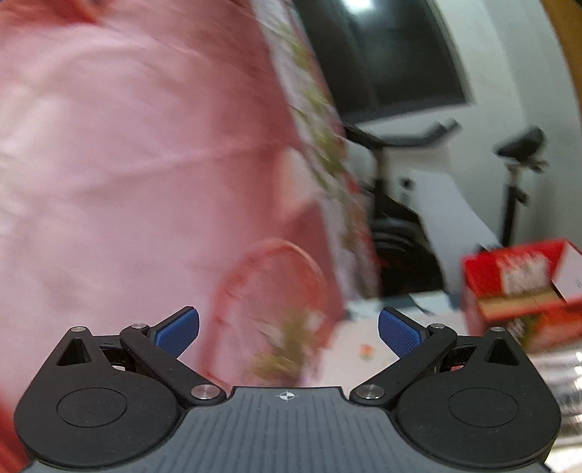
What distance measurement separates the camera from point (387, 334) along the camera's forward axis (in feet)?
0.39

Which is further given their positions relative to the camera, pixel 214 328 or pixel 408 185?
pixel 408 185

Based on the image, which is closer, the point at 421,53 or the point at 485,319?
the point at 485,319

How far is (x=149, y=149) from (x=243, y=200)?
16.4cm

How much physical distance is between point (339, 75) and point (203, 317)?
1.52 meters

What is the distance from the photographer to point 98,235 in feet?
0.64

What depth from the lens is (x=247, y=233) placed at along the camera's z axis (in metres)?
0.39

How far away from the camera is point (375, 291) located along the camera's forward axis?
985mm

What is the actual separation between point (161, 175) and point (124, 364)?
23.0 cm

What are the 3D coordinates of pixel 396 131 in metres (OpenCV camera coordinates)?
(0.513, -0.513, 1.220)

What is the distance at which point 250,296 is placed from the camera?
0.37 meters

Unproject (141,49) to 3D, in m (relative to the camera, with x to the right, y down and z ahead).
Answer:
(-0.173, -0.220, 0.236)

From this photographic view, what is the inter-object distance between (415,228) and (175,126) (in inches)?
39.67

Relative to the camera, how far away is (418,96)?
4.016ft

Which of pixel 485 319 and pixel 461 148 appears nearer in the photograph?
pixel 485 319

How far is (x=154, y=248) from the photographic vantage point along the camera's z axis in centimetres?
24.9

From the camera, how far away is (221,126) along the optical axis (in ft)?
1.19
